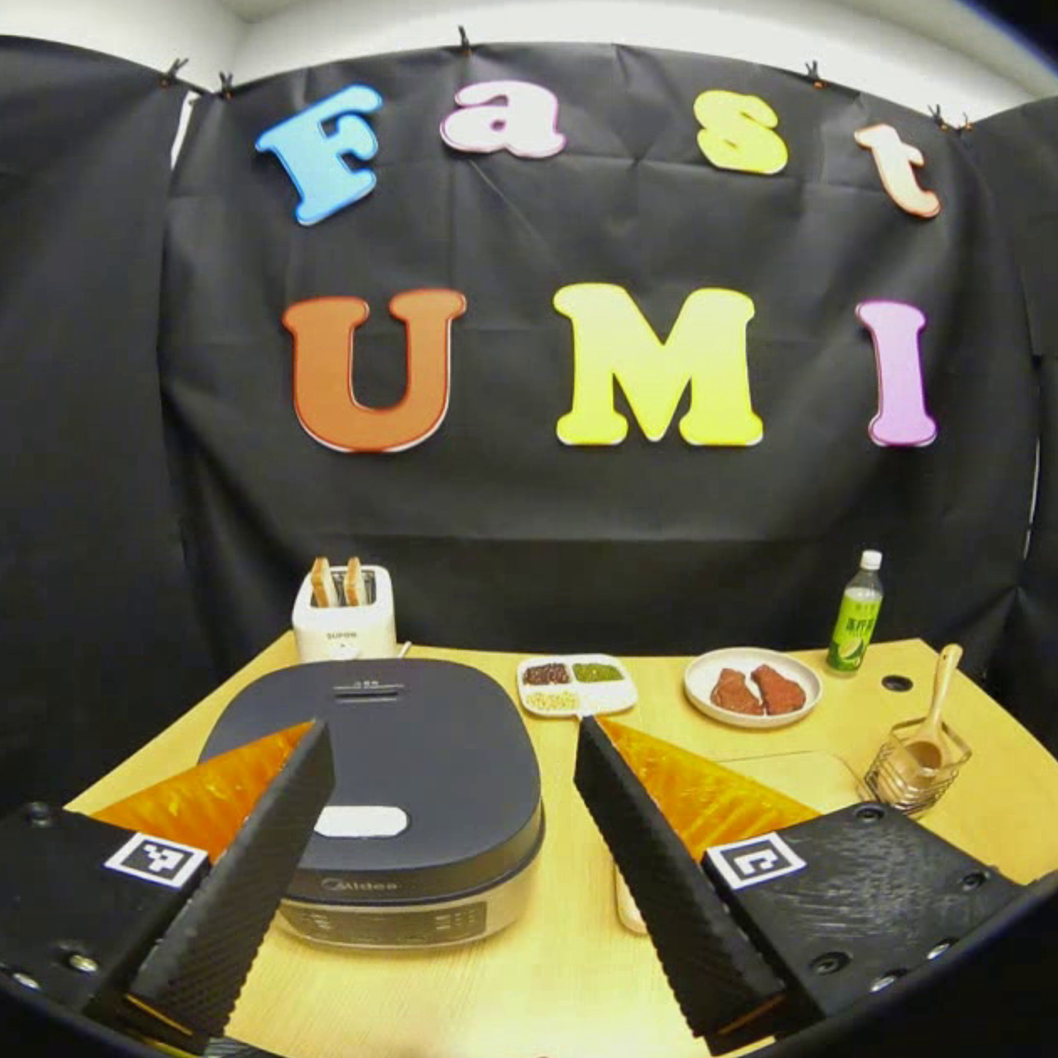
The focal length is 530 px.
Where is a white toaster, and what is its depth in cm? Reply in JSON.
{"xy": [343, 613], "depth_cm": 56.2}
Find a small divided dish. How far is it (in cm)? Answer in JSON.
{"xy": [575, 684], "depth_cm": 66.3}
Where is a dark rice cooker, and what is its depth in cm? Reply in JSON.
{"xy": [393, 798], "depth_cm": 22.6}
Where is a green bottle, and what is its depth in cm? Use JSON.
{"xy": [857, 613], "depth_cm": 58.5}
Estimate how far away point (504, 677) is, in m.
0.701
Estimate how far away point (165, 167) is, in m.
0.718
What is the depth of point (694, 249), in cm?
75.8
